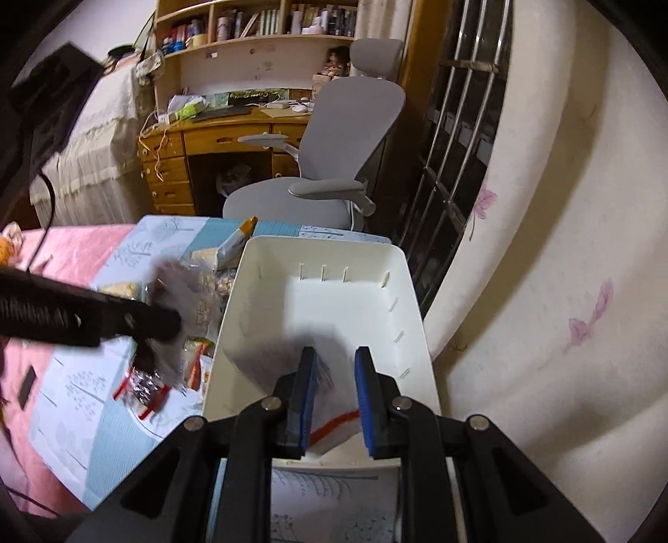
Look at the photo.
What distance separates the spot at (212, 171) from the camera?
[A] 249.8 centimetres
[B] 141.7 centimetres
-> [B] 141.7 centimetres
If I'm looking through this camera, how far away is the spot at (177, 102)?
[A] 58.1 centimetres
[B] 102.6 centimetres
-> [B] 102.6 centimetres
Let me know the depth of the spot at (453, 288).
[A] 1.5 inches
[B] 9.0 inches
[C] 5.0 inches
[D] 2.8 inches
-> [B] 9.0 inches
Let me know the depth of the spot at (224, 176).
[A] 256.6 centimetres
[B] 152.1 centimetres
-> [B] 152.1 centimetres
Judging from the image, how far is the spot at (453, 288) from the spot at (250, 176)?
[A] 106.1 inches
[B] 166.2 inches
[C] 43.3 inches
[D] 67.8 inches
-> [D] 67.8 inches
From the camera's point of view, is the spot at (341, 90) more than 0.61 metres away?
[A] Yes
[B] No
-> [A] Yes
